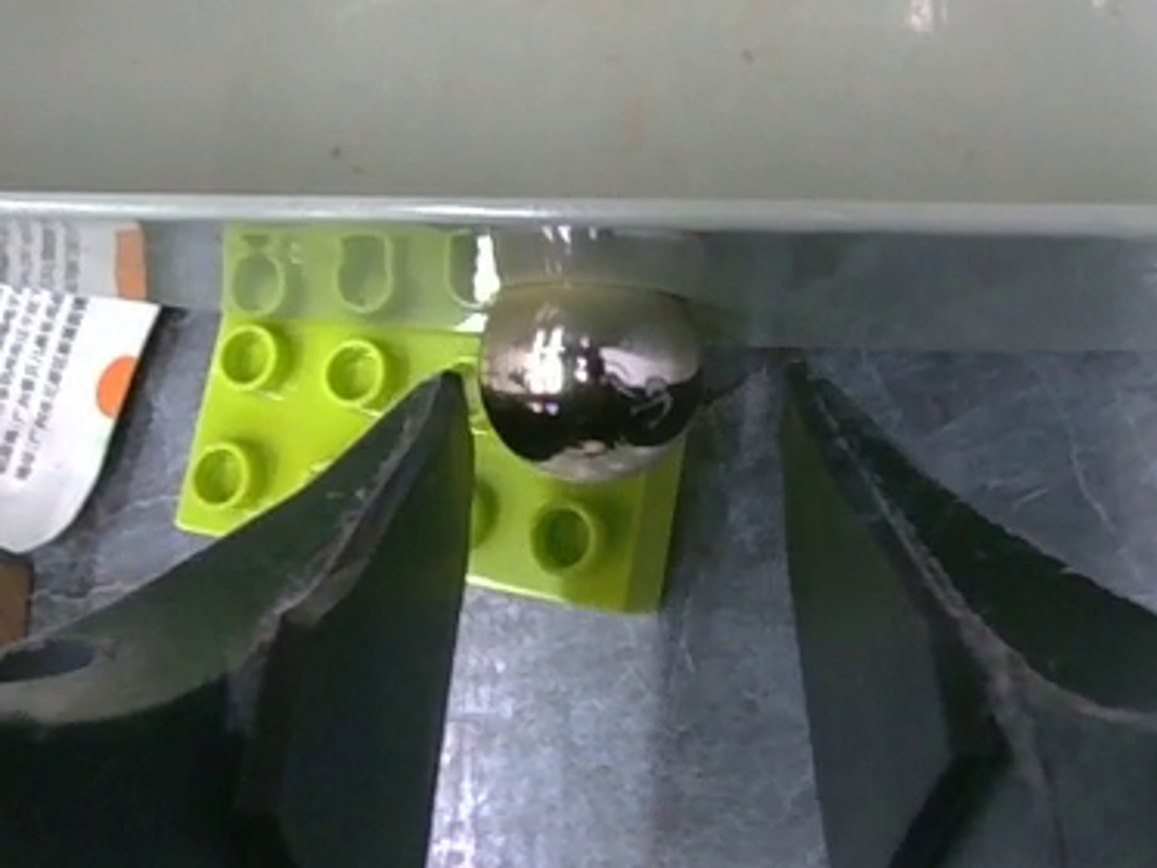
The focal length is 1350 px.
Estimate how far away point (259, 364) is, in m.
0.181
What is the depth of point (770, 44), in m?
0.182
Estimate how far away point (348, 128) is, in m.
0.188
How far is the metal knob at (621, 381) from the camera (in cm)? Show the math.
Real span ≈ 2.4 cm
Endpoints: (479, 381), (708, 381)
Span in the image = 708 − 479 = 229 px
Depth = focal length × real span ÷ span in the image = 1350 × 2.4 ÷ 229 = 14.1 cm
